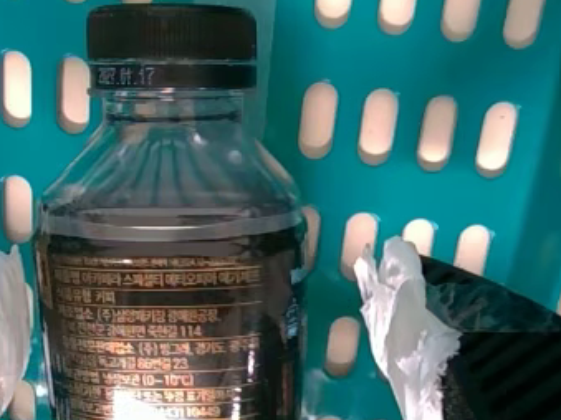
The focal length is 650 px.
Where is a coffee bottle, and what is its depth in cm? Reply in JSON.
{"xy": [171, 384], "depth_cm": 14.0}
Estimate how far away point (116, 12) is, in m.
0.14
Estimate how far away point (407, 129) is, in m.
0.19
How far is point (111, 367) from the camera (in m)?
0.14
